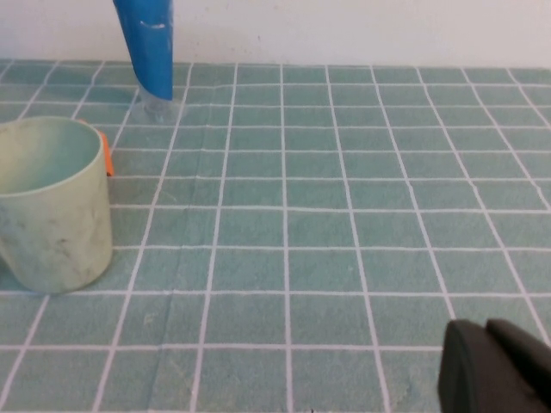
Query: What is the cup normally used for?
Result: Holding drinks
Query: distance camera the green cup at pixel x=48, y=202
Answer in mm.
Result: 263
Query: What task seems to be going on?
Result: The task is unclear, but the gripper may be about to handle the objects on the tiled surface.
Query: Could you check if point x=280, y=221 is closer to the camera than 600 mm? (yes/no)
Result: yes
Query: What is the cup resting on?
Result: A tiled surface
